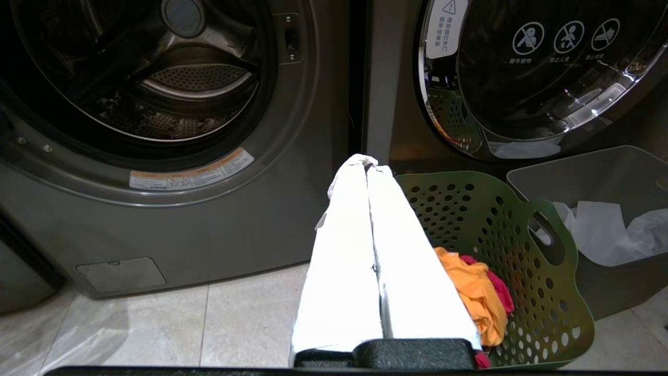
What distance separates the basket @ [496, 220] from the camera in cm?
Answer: Approximately 70.8 cm
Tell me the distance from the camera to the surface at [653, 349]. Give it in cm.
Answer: Approximately 73.1 cm
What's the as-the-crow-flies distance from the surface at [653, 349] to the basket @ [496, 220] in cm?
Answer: Approximately 45.3 cm
